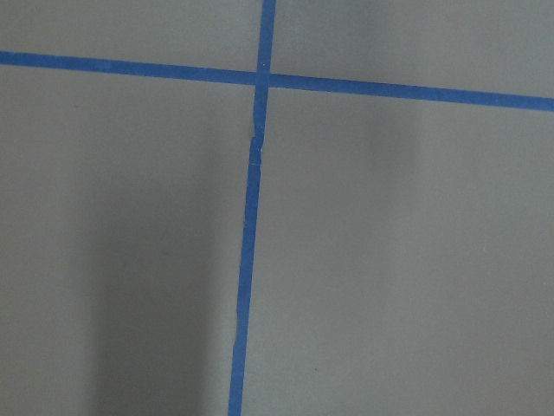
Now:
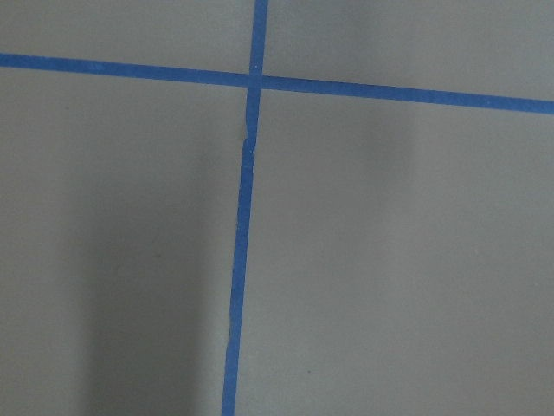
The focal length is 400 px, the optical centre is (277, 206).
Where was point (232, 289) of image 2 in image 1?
[239, 287]
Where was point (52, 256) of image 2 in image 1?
[61, 253]
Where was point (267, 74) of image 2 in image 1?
[274, 73]
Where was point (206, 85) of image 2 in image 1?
[214, 83]
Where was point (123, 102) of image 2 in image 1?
[131, 100]
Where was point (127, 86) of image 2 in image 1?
[136, 84]
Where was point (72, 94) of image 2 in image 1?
[81, 93]
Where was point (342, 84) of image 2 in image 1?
[349, 82]
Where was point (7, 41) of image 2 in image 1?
[17, 40]
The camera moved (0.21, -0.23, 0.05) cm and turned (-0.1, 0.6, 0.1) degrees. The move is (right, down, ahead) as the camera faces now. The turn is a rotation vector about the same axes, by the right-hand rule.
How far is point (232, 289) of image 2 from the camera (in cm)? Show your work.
In image 1: (239, 287)
Lens distortion: small
Corrected for the turn = (239, 287) rotated by (0.1, -0.6, -0.1) degrees = (235, 286)
Disparity in x = 235 − 232 = 3 px, too small to triangulate
Estimated depth ≈ 31.2 cm
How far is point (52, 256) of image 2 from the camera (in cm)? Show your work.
In image 1: (61, 253)
Lens distortion: small
Corrected for the turn = (61, 253) rotated by (0.1, -0.6, -0.1) degrees = (56, 253)
Disparity in x = 56 − 52 = 4 px, too small to triangulate
Estimated depth ≈ 30.6 cm
